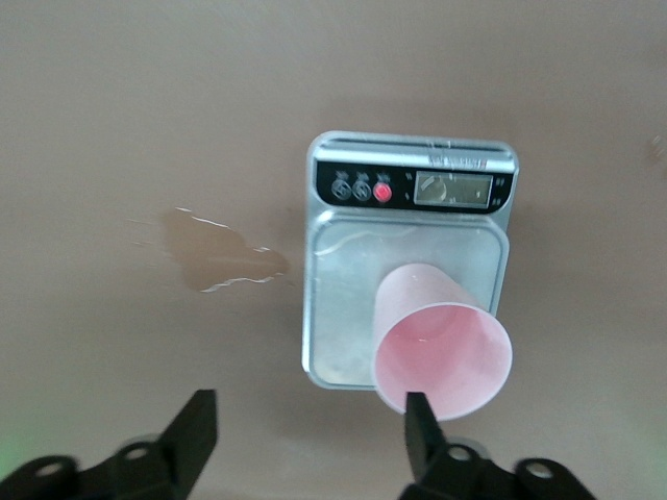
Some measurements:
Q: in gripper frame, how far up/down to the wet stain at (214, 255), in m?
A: up by 0.047
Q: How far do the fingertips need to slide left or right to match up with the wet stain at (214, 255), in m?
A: left by 0.088
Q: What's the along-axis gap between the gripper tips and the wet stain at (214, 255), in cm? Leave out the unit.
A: 16.4
